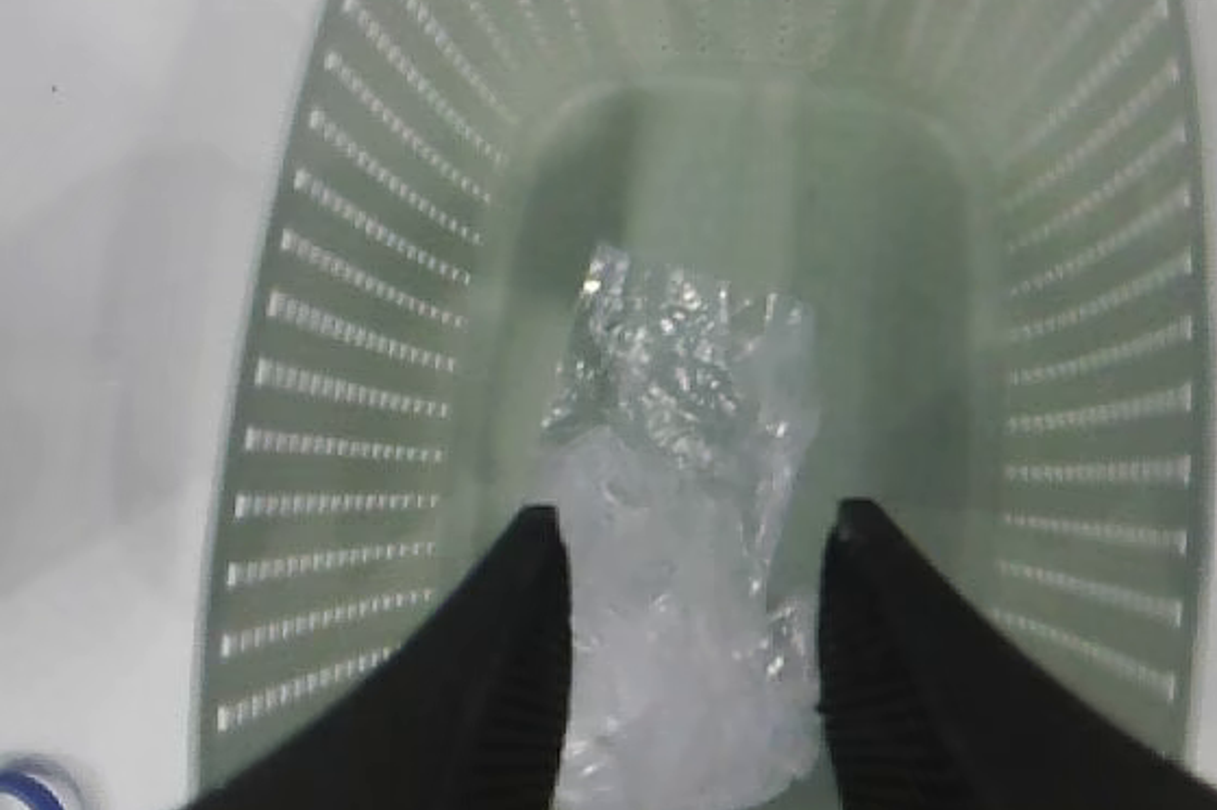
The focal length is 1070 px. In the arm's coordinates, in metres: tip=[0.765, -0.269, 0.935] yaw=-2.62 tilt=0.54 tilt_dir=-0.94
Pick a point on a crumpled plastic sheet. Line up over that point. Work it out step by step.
Crumpled plastic sheet: pixel (678, 549)
Going straight down, the gripper lands at: (714, 476)
Error right in the image ≈ -0.009 m
Error up in the image ≈ -0.018 m
Image right, in the arm's axes = (cos(yaw), sin(yaw)) = (cos(-2.62), sin(-2.62)) = (-0.867, -0.498)
Image up, in the arm's axes = (-sin(yaw), cos(yaw)) = (0.498, -0.867)
Move = error right × image right + error up × image up = -0.009 × (-0.867, -0.498) + (-0.018) × (0.498, -0.867) = (-0.001, 0.020) m
New position = tip + move = (0.765, -0.269) + (-0.001, 0.020) = (0.764, -0.249) m
Length of the move = √((-0.001)² + 0.020²) = 0.02002 m
Already lined up (within 0.02 m)? 0.02002 ≥ 0.02, so no
